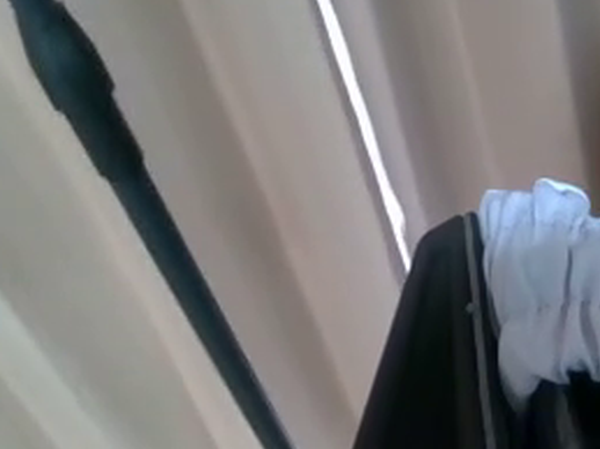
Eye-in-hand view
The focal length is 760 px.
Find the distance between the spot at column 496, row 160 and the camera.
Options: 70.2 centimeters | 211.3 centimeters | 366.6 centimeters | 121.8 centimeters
70.2 centimeters

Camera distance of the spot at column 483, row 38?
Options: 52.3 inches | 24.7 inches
24.7 inches

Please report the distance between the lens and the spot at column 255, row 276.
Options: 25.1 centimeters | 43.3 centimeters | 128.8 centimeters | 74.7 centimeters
74.7 centimeters

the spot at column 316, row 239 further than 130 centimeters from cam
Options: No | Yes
No

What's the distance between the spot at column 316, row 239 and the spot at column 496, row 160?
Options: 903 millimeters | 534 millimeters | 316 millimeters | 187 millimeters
187 millimeters

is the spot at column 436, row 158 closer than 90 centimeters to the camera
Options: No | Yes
Yes

